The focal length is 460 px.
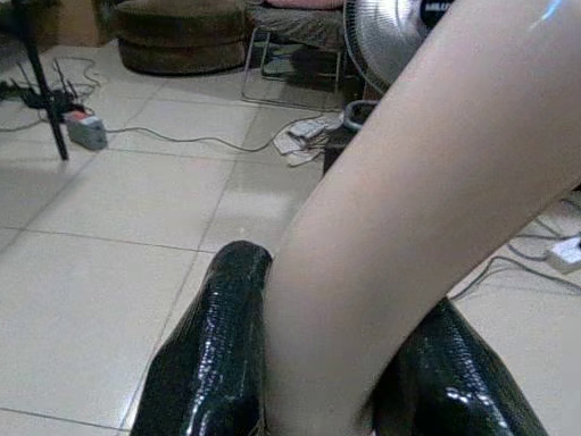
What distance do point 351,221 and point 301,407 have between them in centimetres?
3.1

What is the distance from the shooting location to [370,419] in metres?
0.076

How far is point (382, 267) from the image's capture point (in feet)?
0.201

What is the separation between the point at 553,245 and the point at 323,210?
1.343 m

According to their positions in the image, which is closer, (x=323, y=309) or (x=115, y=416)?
(x=323, y=309)

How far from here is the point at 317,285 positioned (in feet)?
0.212

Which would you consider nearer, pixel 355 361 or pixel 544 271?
pixel 355 361

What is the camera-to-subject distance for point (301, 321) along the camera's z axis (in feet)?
0.221

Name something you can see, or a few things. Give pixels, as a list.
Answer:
- dustpan [442, 172]

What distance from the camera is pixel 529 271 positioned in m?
1.178

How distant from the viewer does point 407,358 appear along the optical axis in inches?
2.45

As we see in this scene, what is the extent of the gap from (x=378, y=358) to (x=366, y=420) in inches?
0.67

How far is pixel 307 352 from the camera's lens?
0.220 ft

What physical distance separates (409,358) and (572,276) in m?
1.311

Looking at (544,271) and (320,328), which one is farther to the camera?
(544,271)

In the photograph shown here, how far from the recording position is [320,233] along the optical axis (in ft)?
0.214

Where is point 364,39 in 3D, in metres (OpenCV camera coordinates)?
(0.167, -0.408, 1.058)

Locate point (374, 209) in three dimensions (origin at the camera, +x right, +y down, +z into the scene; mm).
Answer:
(11, -1, 61)
